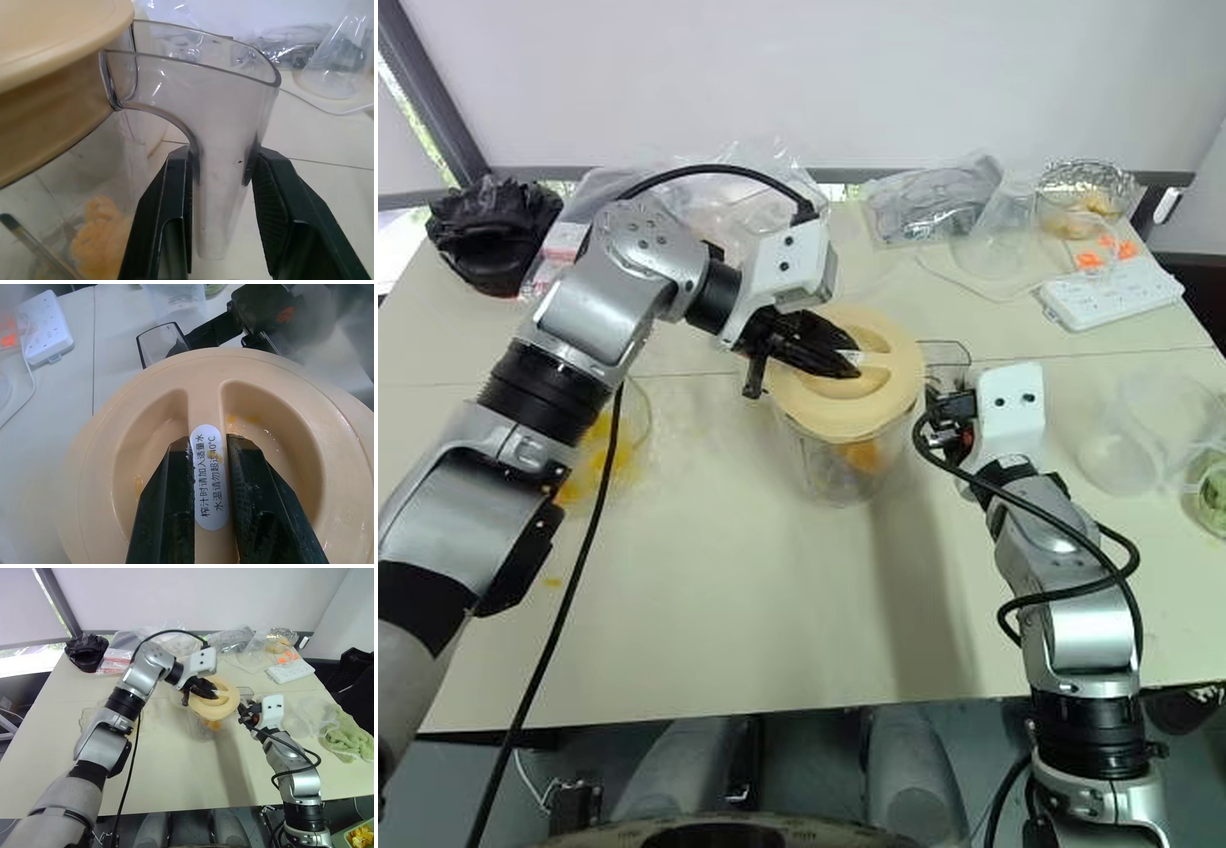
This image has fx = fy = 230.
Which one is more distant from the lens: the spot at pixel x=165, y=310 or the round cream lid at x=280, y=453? the spot at pixel x=165, y=310
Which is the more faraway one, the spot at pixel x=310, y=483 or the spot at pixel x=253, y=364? the spot at pixel x=253, y=364
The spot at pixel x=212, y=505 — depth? 0.078m
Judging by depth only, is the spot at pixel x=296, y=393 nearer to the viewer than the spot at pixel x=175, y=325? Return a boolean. true
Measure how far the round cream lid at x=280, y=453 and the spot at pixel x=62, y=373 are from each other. 0.380m
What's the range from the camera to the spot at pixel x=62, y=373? 0.379m
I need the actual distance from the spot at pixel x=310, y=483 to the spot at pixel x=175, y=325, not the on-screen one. 0.151m
